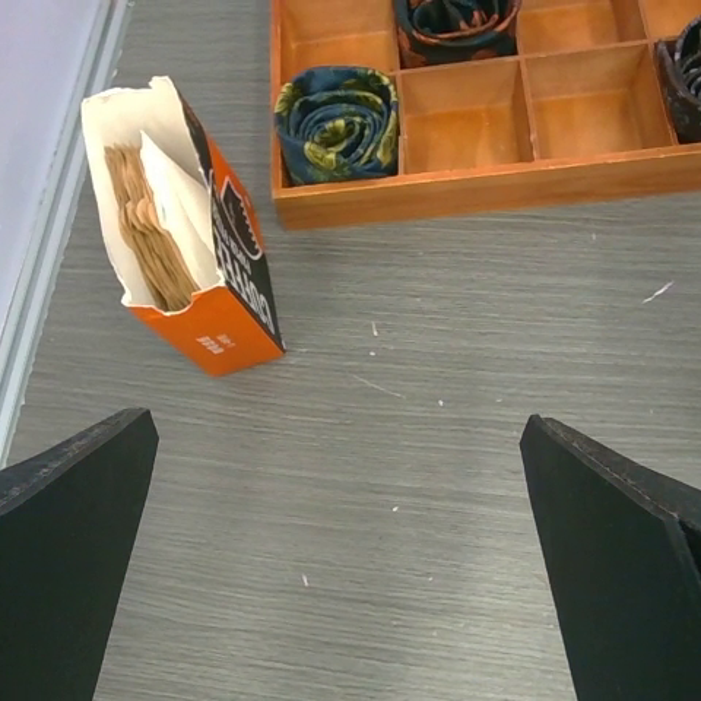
forward distance from the fingertips along the tool axis to the orange filter box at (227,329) - 16 cm
the orange filter box L/R of the gripper - Left
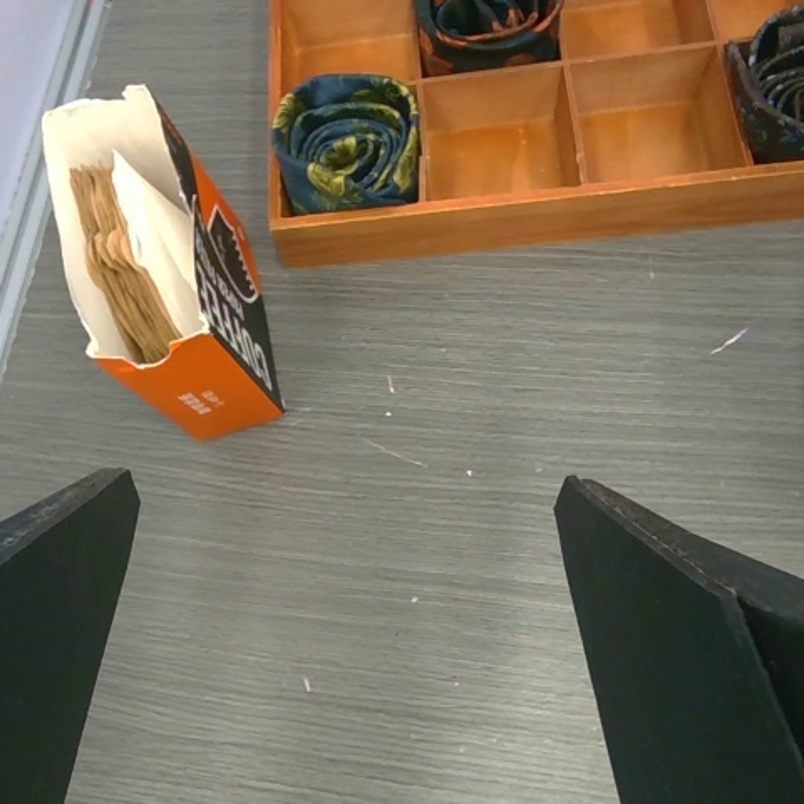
forward distance from the fingertips along the tool axis to the orange filter box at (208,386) - 15 cm
the orange filter box L/R of the gripper - Left
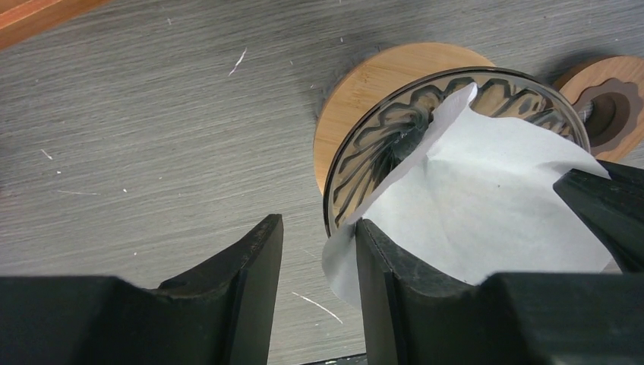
the white paper sheet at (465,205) L/R of the gripper - Right
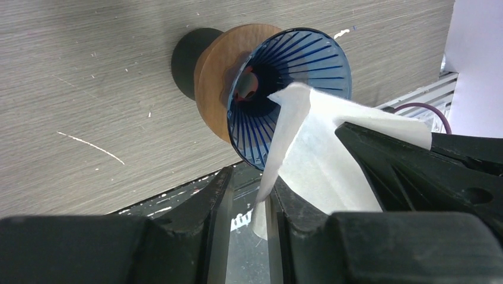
the filter L/R of the gripper - Right
